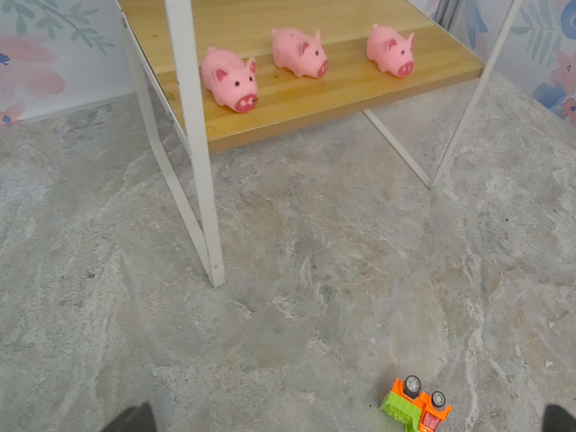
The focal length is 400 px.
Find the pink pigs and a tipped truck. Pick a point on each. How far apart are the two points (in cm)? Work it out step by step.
Pink pigs: pixel (298, 51), depth ≈ 30.5 cm
Tipped truck: pixel (417, 406), depth ≈ 31.1 cm
Difference in the image plane ≈ 27.4 cm
Depth difference = 31.1 − 30.5 = 0.6 cm
Total distance = √(difference in the image plane² + depth difference²) = √(27.4² + 0.6²) = 27.4 cm
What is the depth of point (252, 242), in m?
0.411
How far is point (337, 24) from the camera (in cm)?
38.8
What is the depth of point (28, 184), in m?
0.408
